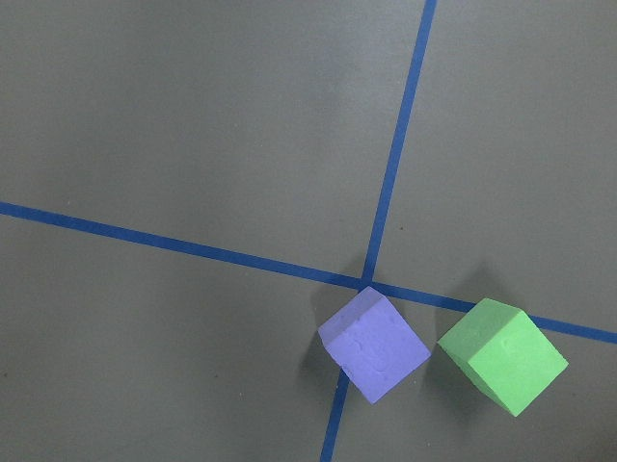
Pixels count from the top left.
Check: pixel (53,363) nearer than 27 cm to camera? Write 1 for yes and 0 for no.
0
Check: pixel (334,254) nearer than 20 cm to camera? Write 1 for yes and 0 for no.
0
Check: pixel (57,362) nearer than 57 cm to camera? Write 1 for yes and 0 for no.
1
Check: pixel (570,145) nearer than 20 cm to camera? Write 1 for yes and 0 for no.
0
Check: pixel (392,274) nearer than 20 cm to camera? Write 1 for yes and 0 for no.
0
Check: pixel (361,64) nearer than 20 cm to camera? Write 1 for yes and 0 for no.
0
